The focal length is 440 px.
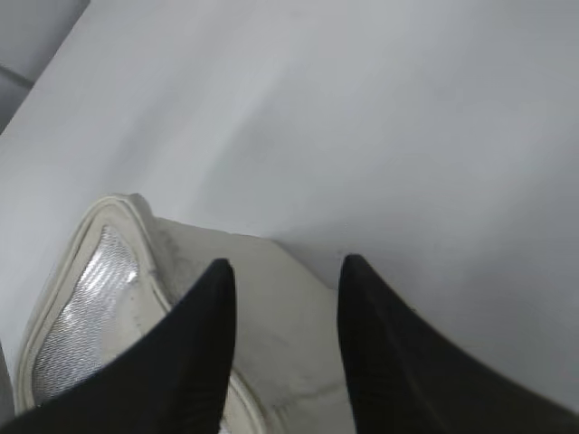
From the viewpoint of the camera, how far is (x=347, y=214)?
0.303 meters

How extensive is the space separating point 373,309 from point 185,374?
38mm

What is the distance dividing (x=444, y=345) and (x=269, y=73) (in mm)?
314

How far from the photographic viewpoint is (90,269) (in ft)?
0.764

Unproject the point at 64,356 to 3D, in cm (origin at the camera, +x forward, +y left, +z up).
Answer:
(23.6, 12.0, -8.2)

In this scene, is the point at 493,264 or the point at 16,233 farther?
the point at 16,233

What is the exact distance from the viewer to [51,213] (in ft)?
1.757

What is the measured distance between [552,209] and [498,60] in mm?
91

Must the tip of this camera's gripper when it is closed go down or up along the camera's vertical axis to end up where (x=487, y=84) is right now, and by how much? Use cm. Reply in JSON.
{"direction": "up", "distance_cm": 9.3}

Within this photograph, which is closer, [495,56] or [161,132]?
[495,56]

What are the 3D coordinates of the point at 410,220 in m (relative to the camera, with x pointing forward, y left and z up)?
(0.278, -0.074, -0.012)

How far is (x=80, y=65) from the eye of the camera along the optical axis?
54.2 centimetres

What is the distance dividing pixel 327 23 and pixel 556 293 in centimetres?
23.5

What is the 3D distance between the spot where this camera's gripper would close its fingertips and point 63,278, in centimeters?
17.0

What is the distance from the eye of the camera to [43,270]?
1.738 feet

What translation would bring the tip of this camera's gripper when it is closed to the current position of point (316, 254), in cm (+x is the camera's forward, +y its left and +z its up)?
(19.3, -1.9, -1.3)

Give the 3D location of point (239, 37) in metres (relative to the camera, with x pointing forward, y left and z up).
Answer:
(0.386, 0.045, 0.141)

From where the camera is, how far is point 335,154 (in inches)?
12.37

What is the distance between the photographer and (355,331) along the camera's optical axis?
9.9cm

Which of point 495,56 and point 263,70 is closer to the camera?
point 495,56

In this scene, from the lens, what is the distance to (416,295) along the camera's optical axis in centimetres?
27.3

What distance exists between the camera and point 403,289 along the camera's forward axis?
0.278m

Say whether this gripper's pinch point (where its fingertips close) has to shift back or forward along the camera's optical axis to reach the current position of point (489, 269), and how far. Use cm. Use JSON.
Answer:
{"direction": "forward", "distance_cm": 12.9}

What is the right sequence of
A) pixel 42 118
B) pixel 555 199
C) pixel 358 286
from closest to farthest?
pixel 358 286 < pixel 555 199 < pixel 42 118

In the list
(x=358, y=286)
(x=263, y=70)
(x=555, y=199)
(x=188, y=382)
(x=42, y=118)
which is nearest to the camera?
(x=188, y=382)

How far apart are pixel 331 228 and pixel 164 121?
21.8 centimetres

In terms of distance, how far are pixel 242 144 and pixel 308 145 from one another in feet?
0.219
